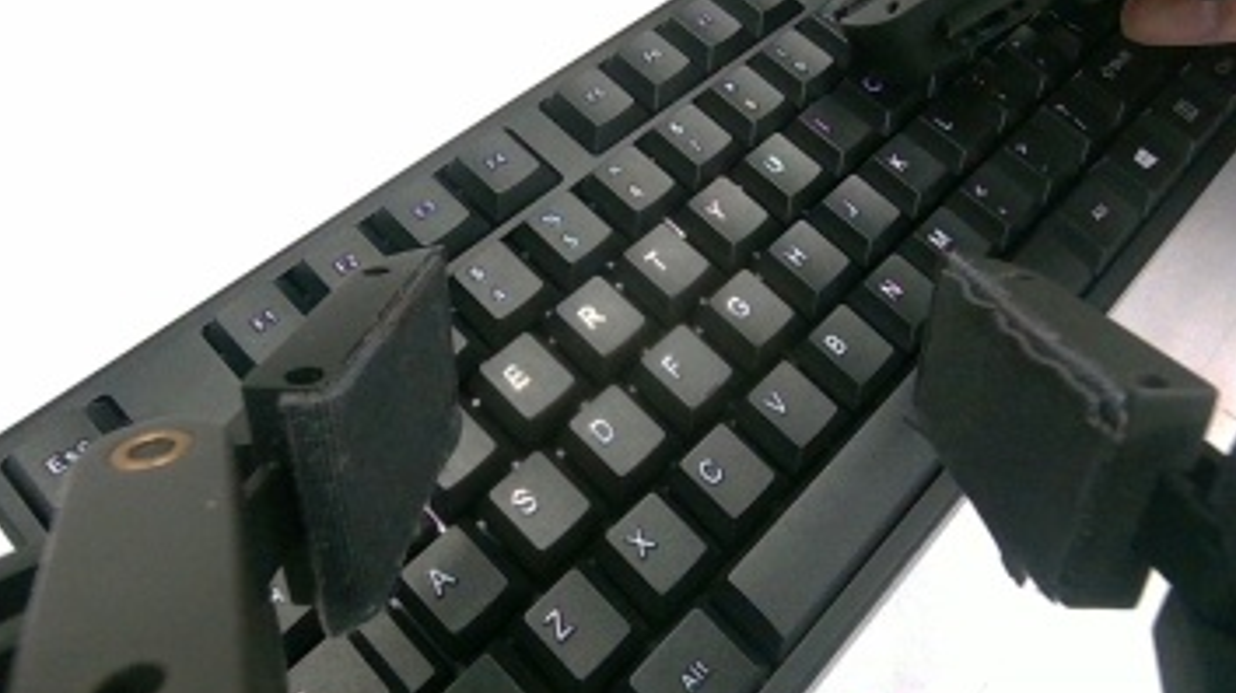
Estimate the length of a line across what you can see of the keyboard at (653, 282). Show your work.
Actual span ~ 13.0 cm
Opposite edges: (528, 92), (866, 607)
Span in pixels = sqrt((866 - 528)**2 + (607 - 92)**2) = 616 px
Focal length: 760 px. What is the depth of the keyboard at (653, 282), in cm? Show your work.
Depth = focal length * actual span / span in pixels = 760 * 13.0 / 616 = 16.0 cm
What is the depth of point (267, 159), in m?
0.18
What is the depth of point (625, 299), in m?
0.15
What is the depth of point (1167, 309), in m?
0.19
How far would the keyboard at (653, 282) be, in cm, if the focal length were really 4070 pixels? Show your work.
Depth = focal length * actual span / span in pixels = 4070 * 13.0 / 616 = 85.9 cm
